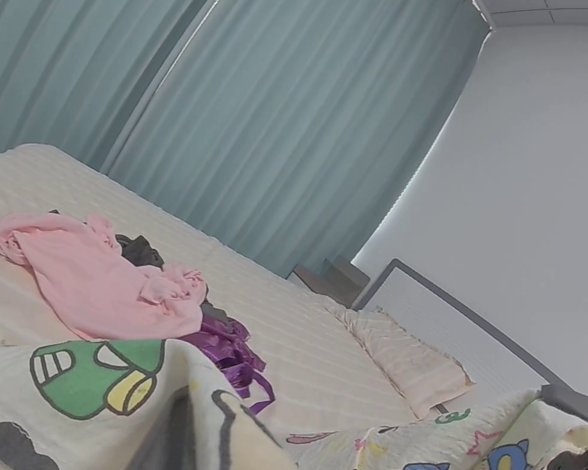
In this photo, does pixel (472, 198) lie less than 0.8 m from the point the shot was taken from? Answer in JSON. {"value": false}
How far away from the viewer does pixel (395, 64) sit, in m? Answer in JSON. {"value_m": 1.856}
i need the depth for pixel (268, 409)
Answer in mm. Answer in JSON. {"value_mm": 543}
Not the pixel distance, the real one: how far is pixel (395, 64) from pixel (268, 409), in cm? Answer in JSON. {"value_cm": 204.2}
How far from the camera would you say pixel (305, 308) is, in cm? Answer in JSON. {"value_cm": 139.9}
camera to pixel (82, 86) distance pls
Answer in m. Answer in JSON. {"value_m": 1.139}
